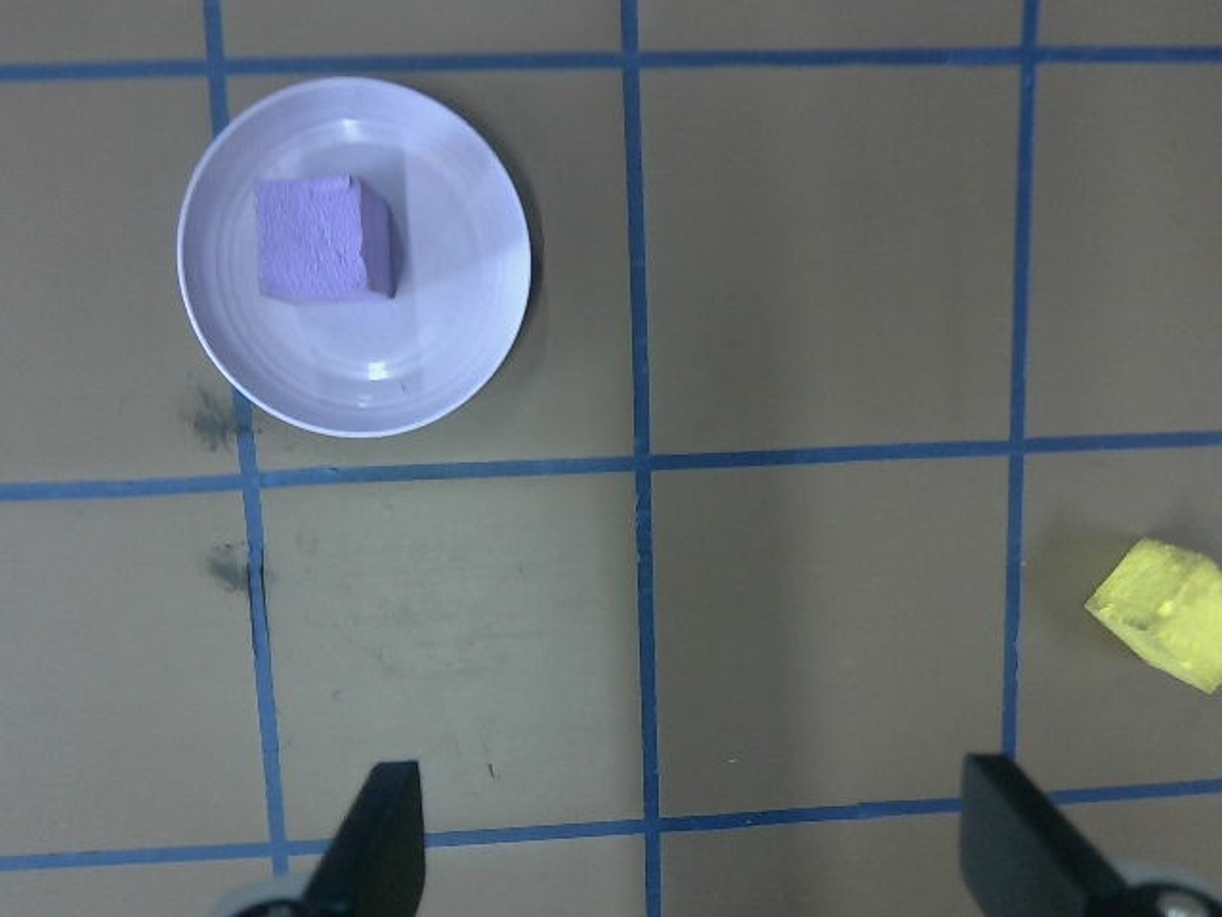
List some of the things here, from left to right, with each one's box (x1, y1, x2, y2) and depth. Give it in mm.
white plate: [178, 78, 531, 437]; 532 mm
purple foam cube: [256, 176, 393, 302]; 461 mm
yellow sponge block: [1086, 539, 1222, 693]; 526 mm

